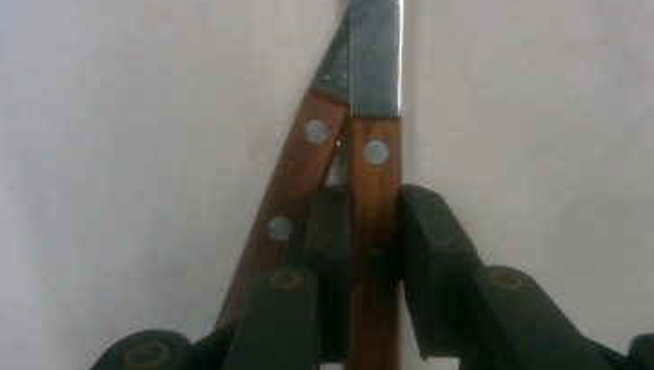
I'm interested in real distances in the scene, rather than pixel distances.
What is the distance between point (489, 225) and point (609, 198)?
3.7cm

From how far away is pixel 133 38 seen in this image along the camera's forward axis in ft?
0.365

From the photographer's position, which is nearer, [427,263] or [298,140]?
[427,263]

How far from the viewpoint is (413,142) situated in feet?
0.368

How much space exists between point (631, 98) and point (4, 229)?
7.18 inches

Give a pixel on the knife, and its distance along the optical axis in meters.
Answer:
(375, 200), 0.088 meters

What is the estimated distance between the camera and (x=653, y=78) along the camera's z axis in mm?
112

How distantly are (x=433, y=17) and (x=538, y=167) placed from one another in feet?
0.174

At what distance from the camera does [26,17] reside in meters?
0.111

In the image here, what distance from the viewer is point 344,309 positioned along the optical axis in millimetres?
68

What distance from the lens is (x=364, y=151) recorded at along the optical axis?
8.7 cm

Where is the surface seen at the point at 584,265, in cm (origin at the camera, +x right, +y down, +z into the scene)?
(7.6, 2.4, 11.3)

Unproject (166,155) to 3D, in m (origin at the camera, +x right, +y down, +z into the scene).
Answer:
(-0.045, -0.008, 0.112)

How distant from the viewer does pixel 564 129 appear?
0.112 m

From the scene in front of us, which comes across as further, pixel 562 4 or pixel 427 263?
pixel 562 4

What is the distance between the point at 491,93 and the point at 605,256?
5.9cm

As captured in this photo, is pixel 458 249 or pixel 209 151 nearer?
pixel 458 249

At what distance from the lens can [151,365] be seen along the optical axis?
5.1 cm
